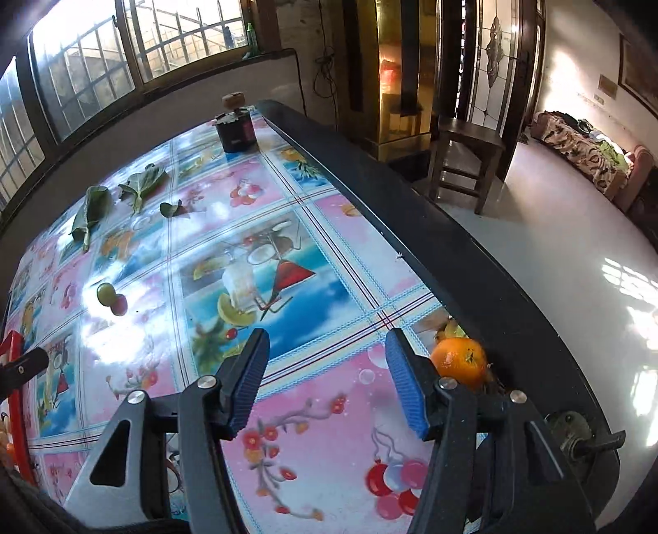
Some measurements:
Give me the depth of the surface at (433, 91).
A: 55.7 centimeters
B: 108.4 centimeters
C: 14.7 centimeters
D: 28.6 centimeters
B: 108.4 centimeters
whether the surface at (355, 326) is farther from the viewer than the surface at (318, 231)
A: No
B: Yes
A: No
Work out whether the surface at (296, 483) or the surface at (212, 123) is the more distant one.
A: the surface at (296, 483)
B: the surface at (212, 123)
B: the surface at (212, 123)
How far into the scene is the surface at (406, 102), counting from the camera?
A: 105.1 centimeters
B: 73.8 centimeters
A: 105.1 centimeters
